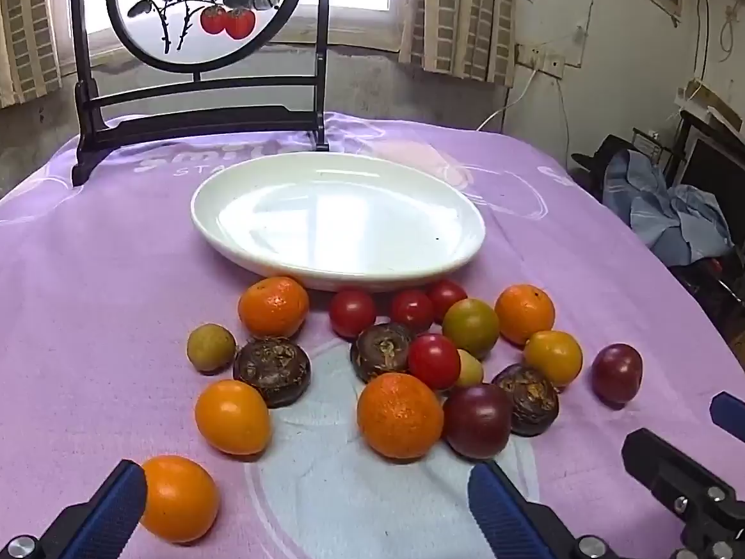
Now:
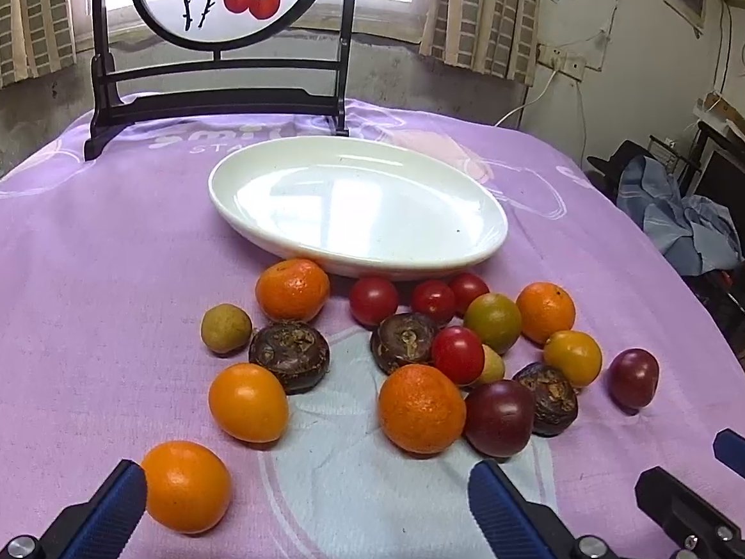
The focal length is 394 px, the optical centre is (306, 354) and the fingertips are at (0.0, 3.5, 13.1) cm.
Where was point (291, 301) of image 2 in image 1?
[271, 318]
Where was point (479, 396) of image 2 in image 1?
[457, 400]
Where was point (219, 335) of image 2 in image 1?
[204, 353]
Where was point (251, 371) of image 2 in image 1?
[234, 387]
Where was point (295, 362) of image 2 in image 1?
[276, 376]
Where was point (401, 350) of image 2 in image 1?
[379, 360]
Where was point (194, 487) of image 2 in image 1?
[183, 498]
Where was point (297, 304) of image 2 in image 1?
[278, 321]
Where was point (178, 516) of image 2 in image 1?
[169, 525]
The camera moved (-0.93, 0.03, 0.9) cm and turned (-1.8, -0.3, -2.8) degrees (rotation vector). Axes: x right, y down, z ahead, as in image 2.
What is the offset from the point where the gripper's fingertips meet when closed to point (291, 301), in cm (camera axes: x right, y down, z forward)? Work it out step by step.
Same point in image 1: (271, 318)
Lens distortion: small
With the camera's turn undone = (271, 318) rotated by (1.8, 0.3, 2.8) degrees = (275, 304)
Shift in x = 275 - 291 = -16 px
Pixels from centre = 275 - 306 = -31 px
Depth = (focal length * move right - pixels from centre * move ahead) / shift = (394 * (-0.93) - (-31) * 0.9) / (-16) = (-366.42 - (-27.9)) / (-16) = -338.52 / (-16) = 21.2 cm
Right of the camera = (x - centre x) * depth / focal length = (291 - 306) * 21.2 / 394 = -0.8 cm
Down from the camera = (y - centre y) * depth / focal length = (301 - 354) * 21.2 / 394 = -2.9 cm
From the fingertips = (right, down, depth) - fingertips = (-0.8, -2.9, 21.2) - (0.0, 3.5, 13.1) = (-0.8, -6.4, 8.1) cm
Is that point where the fingertips would close? no
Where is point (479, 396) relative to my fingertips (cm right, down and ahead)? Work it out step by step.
Same point in image 1: (457, 400)
Lens distortion: too large to triangulate
Depth by eye ~ 17.8 cm
Right of the camera ~ 8.4 cm
Down from the camera ~ 2.0 cm
From the fingertips = (right, down, depth) - fingertips = (8.4, 2.0, 17.8) - (0.0, 3.5, 13.1) = (8.4, -1.5, 4.7) cm
Is that point where the fingertips would close? no
